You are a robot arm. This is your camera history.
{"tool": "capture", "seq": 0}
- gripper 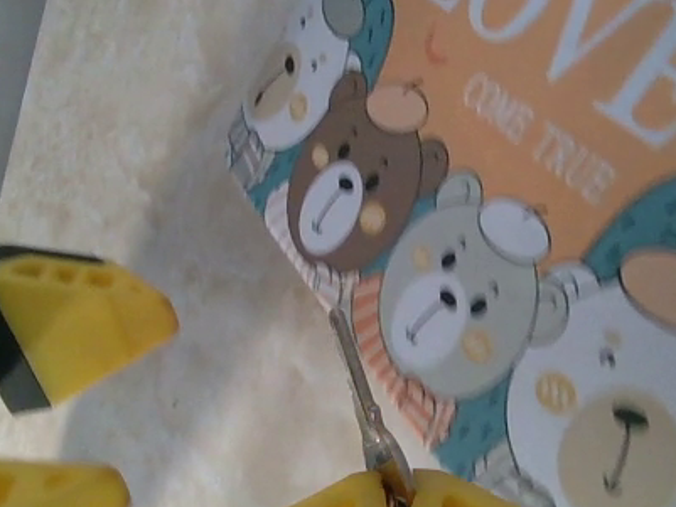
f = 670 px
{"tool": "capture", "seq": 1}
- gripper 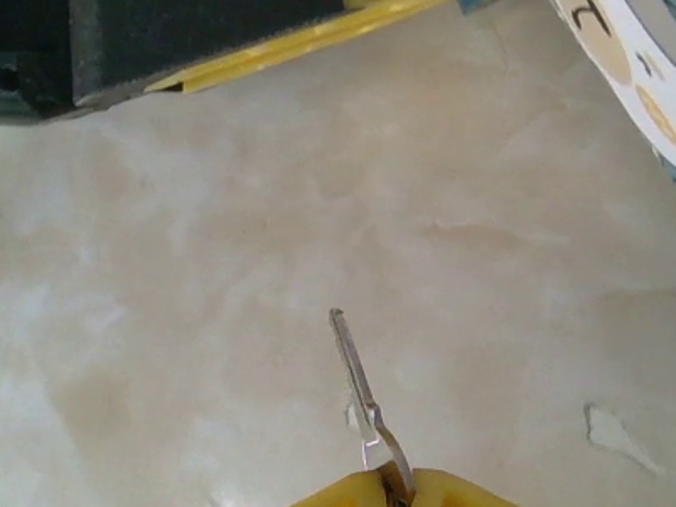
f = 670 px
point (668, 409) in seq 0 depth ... 109 millimeters.
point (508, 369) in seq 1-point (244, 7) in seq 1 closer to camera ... Point (244, 7) in seq 1.
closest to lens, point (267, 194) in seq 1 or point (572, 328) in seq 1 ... Point (572, 328) in seq 1.
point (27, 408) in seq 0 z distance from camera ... 256 millimeters.
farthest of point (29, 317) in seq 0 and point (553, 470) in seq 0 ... Point (29, 317) in seq 0.
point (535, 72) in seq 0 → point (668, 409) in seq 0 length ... 74 millimeters.
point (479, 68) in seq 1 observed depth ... 148 millimeters.
